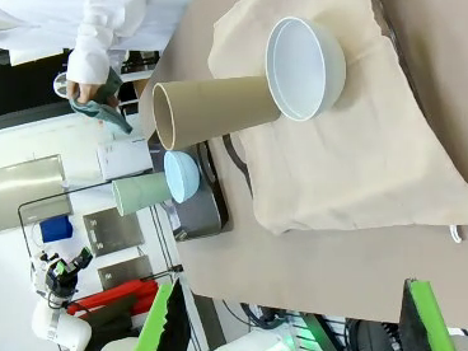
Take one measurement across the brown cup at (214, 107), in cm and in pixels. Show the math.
Physical size ≈ 6.9 cm
Endpoints: (211, 81), (219, 135)
Size in the image = √((219 − 211)² + (135 − 81)²) = 55 px
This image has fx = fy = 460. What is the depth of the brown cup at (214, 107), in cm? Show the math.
Distance = focal length × physical size / size in the image = 460 × 6.9 / 55 = 57.7 cm
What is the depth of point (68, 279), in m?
1.141
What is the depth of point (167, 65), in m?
1.020
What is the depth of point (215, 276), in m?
1.079
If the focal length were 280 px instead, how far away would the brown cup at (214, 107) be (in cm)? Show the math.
Distance = focal length × physical size / size in the image = 280 × 6.9 / 55 = 35.1 cm
